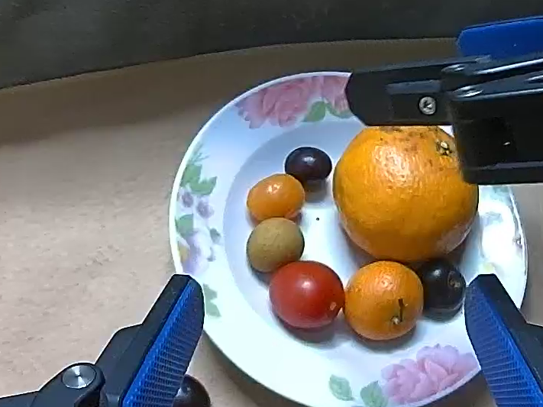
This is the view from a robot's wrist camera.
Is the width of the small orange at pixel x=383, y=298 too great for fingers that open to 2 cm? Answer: yes
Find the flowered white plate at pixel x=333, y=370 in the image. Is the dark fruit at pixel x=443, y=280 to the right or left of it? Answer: right
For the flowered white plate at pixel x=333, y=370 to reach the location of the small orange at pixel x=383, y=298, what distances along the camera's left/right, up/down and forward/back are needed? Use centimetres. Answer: right 2.2 cm, then up 3.1 cm, then forward 0.9 cm
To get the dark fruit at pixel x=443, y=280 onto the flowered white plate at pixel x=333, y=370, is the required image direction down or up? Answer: down
